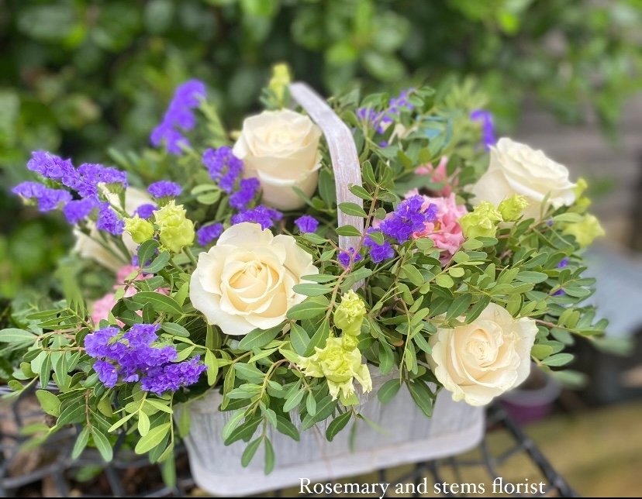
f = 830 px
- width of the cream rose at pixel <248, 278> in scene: 7.1 centimetres.
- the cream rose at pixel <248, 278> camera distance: 47.9 centimetres.
